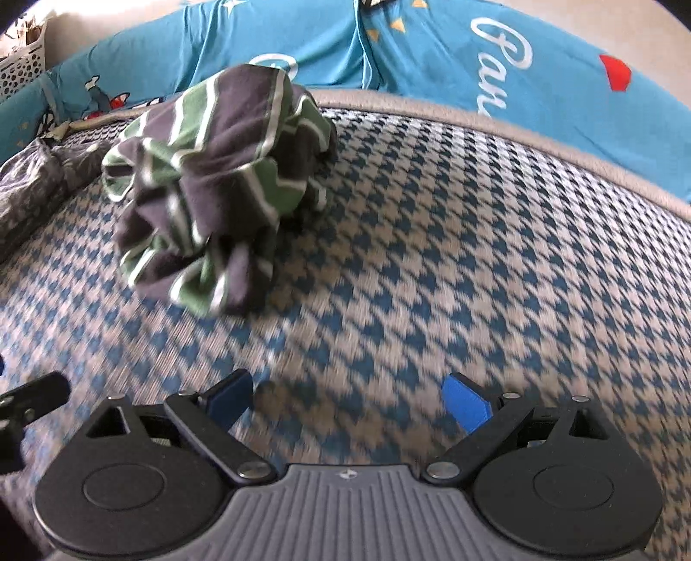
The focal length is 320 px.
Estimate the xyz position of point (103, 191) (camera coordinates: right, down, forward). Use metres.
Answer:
(-0.256, -0.114, 0.252)

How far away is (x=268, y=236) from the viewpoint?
18.0 cm

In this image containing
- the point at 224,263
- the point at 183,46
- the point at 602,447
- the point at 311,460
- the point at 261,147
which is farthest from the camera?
the point at 183,46

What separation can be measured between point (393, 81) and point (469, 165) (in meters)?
0.165

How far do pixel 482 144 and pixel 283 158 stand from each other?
227 mm

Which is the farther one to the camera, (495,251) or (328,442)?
(495,251)

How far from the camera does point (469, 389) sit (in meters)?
0.107

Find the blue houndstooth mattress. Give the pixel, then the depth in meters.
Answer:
(432, 258), 0.193 meters

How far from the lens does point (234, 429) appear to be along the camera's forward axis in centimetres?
12.8

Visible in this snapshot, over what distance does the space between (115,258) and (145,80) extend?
0.411m

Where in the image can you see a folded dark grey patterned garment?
(39,190)

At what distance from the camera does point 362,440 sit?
5.04 inches

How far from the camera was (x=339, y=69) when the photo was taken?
1.070ft

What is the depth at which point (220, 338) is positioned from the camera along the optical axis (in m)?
0.158

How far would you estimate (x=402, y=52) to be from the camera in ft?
0.972

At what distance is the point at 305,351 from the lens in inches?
6.10

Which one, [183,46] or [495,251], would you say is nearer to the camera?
[495,251]

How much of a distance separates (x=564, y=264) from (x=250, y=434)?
225 millimetres

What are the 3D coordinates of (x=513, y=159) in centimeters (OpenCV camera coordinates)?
(16.8, -14.2, 27.2)

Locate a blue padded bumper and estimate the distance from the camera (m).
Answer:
(432, 52), 0.289 m
